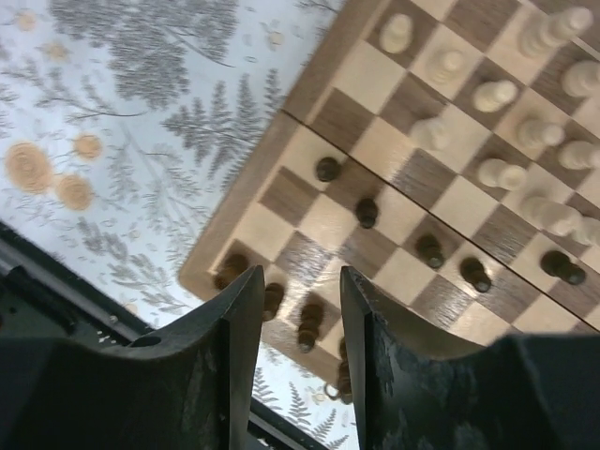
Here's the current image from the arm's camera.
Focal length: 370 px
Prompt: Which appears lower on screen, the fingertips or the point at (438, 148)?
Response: The fingertips.

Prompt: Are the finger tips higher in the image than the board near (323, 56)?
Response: No.

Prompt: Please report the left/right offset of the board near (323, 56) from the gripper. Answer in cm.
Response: Right 1.4cm.

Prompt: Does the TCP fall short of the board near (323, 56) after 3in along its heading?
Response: Yes.

